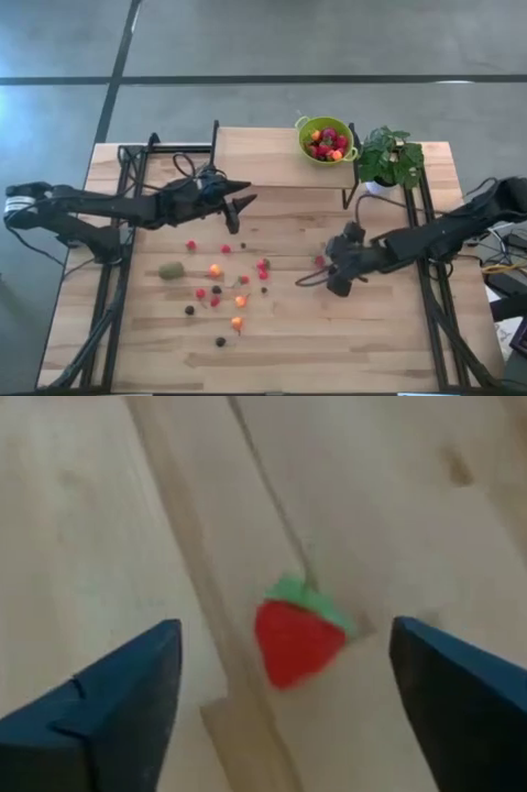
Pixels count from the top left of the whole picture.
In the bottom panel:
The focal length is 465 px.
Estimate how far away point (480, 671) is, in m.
0.08
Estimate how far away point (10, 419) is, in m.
0.20
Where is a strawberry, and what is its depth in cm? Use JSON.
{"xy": [297, 638], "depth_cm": 16.8}
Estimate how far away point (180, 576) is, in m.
0.18
